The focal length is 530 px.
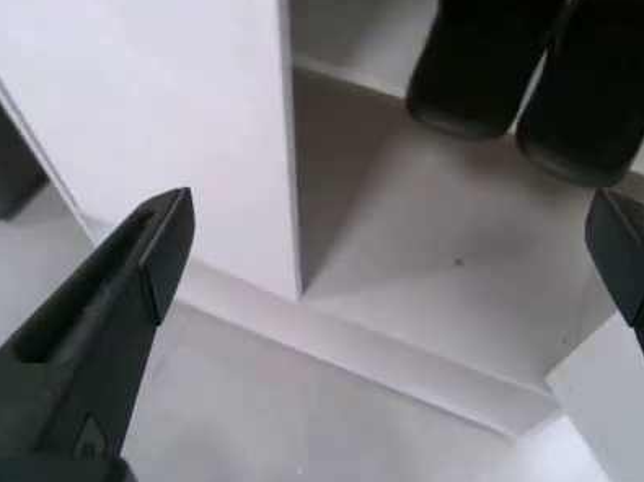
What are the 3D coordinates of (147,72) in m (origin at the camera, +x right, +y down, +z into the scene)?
(-0.104, -0.101, 0.325)

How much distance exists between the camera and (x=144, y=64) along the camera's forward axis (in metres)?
0.321

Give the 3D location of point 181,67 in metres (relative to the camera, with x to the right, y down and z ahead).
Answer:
(-0.079, -0.099, 0.308)

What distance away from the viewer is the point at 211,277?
2.039 feet

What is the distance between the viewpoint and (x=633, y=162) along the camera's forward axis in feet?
1.057

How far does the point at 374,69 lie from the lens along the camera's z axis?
35.5 cm

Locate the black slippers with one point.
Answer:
(553, 64)

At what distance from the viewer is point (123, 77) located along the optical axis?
1.118 ft

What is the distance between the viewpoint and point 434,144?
1.925ft

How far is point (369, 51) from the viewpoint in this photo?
14.31 inches

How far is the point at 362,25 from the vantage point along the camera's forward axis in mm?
377
